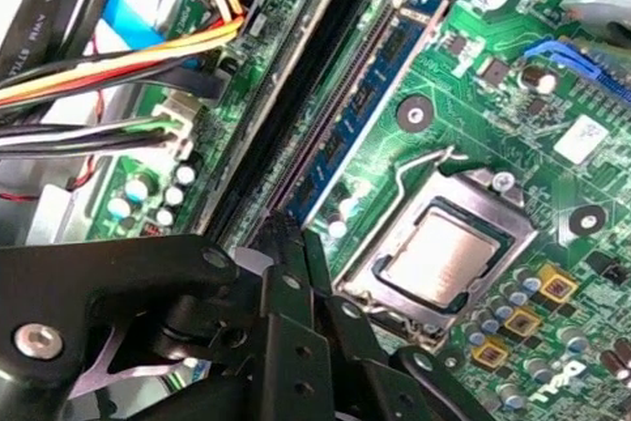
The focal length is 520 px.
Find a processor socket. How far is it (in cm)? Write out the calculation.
Position in the image: (427, 262)
Edges: (381, 309), (496, 193)
Apparent size = √((496 - 381)² + (309 - 193)²) = 163 px
True size ≈ 5.9 cm
Depth = focal length × true size / apparent size = 520 × 5.9 / 163 = 18.8 cm
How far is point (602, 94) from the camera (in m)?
0.159
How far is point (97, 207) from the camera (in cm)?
19.5
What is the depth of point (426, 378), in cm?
11.6
